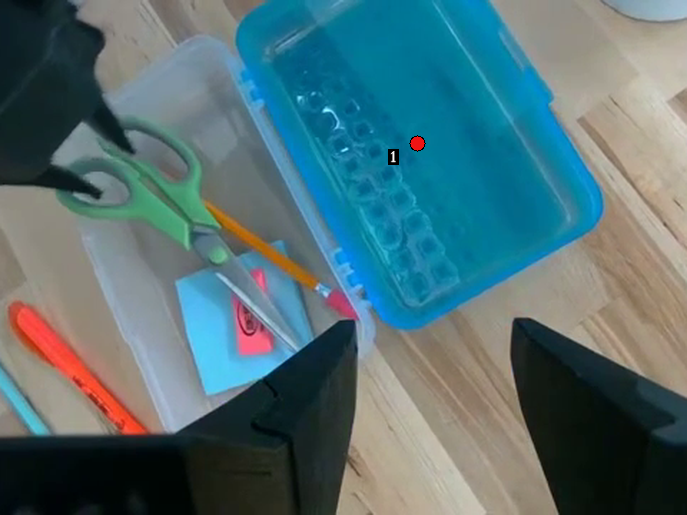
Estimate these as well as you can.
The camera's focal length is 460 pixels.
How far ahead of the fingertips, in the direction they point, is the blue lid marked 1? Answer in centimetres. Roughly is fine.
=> 20 centimetres
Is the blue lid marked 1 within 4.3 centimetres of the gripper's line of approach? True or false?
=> True
